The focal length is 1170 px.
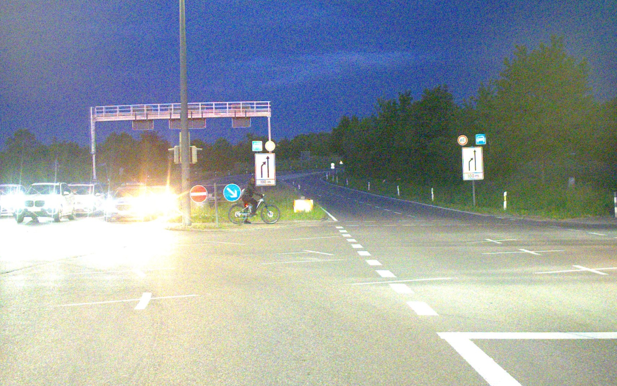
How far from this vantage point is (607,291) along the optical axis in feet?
56.2

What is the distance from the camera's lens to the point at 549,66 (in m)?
67.9

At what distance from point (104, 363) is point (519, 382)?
3.58 m

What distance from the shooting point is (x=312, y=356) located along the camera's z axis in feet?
34.6

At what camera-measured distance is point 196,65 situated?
42.0 meters

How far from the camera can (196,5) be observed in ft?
138

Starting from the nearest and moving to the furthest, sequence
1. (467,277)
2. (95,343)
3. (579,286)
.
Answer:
(95,343) → (579,286) → (467,277)

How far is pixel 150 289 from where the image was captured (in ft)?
57.9

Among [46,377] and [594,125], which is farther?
[594,125]

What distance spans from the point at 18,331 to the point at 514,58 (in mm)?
61371

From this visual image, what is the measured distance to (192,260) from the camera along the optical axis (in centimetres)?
2430

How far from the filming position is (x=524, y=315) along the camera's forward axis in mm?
13903

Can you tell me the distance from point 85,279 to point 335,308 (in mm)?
6238

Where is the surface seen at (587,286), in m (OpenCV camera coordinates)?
(4.30, 1.43, 18.02)

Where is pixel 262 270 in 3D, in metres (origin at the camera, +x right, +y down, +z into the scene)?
(-0.86, 1.42, 21.63)

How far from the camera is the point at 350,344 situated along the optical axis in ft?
37.2

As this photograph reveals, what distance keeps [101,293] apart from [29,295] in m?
1.00

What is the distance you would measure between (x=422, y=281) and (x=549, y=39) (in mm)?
52992

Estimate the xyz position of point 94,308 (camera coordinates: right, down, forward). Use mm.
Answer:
(-2693, 1442, 14696)

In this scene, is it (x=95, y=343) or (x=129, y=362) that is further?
(x=95, y=343)

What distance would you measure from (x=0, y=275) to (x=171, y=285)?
394cm

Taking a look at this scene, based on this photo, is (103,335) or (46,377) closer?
(46,377)

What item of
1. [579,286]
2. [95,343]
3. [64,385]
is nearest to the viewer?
[64,385]
